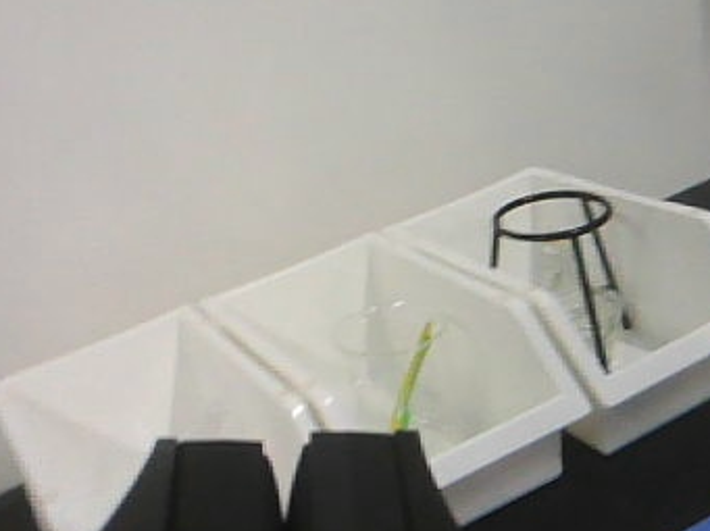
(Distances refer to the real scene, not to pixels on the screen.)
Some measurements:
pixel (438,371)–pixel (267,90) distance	0.256 m
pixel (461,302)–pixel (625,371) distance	0.113 m
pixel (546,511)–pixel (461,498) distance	0.055 m
